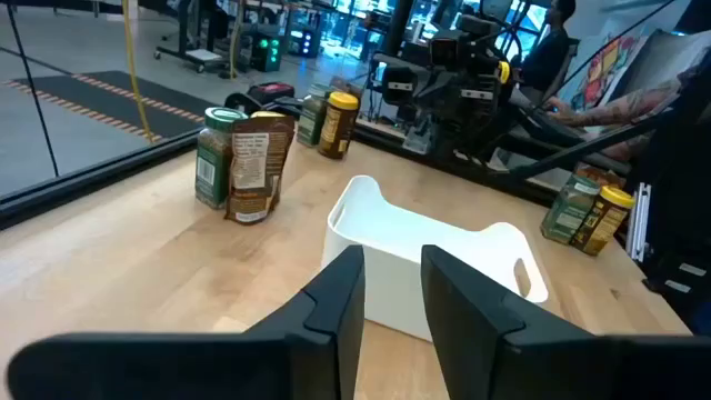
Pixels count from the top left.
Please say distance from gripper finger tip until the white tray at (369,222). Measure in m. 0.29 m
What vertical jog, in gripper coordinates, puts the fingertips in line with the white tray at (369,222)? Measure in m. down by 0.10 m
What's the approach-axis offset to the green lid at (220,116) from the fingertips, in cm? 28 cm
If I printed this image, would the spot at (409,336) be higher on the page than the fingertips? no
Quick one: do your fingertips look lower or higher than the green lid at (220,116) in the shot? lower
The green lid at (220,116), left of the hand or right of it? left
